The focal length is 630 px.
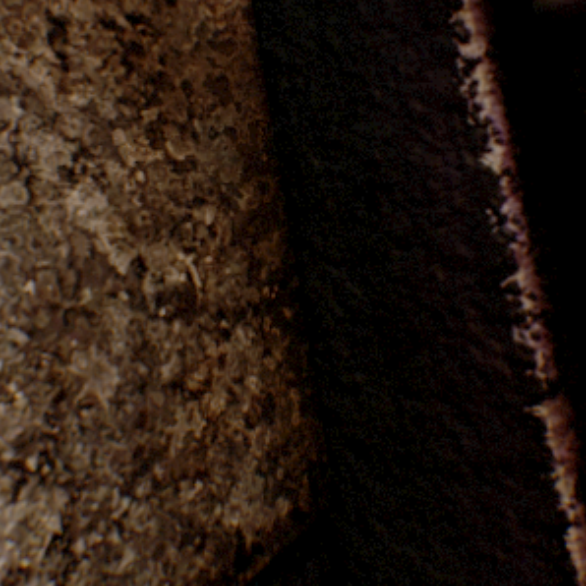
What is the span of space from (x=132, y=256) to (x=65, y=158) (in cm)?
12

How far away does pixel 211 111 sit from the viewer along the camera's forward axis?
0.75 meters

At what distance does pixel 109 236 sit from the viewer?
624mm

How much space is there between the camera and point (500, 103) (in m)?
0.68

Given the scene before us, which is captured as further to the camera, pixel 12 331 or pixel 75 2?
pixel 75 2

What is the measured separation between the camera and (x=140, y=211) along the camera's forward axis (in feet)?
2.15

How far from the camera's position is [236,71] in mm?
790

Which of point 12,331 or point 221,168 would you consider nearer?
point 12,331

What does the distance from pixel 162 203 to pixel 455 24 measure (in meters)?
0.39

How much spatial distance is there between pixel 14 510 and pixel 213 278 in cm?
29

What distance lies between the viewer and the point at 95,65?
2.01 ft

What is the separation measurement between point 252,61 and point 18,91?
0.36 metres

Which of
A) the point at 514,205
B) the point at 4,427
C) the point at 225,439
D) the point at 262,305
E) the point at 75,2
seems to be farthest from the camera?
the point at 262,305

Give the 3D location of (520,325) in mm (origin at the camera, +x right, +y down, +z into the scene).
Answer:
(250, 31, 707)

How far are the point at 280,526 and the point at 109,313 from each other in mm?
349

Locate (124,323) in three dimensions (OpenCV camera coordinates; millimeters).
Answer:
(-163, 24, 637)

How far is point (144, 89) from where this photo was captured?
0.66m

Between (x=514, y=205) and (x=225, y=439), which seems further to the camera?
(x=225, y=439)

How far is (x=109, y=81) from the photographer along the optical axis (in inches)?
24.7

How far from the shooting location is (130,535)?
637mm

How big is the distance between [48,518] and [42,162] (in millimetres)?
298

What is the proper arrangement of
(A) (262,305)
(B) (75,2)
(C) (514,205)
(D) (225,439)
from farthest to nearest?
(A) (262,305), (D) (225,439), (C) (514,205), (B) (75,2)

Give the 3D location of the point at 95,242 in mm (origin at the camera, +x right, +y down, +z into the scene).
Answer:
(-189, -52, 611)
